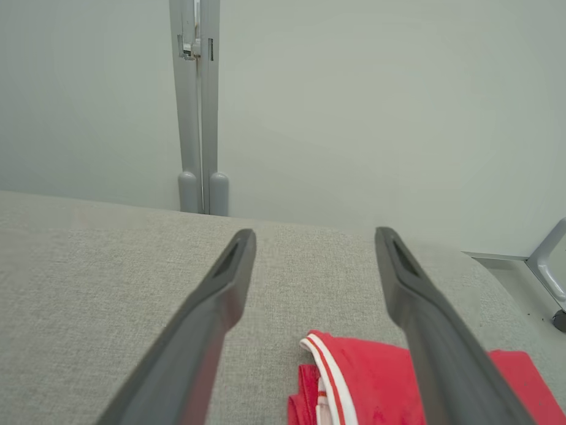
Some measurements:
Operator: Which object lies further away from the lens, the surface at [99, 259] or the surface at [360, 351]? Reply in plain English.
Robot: The surface at [99, 259], I'd say.
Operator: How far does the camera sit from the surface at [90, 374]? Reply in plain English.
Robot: It's about 7.5 inches away.
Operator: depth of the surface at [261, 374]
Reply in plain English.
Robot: The surface at [261, 374] sits about 8.2 inches away.
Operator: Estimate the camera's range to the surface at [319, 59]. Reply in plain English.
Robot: Maybe 20.5 inches.
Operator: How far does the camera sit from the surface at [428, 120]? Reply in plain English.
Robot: About 22.9 inches.
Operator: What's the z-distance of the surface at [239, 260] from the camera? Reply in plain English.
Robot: Somewhere near 3.7 inches.
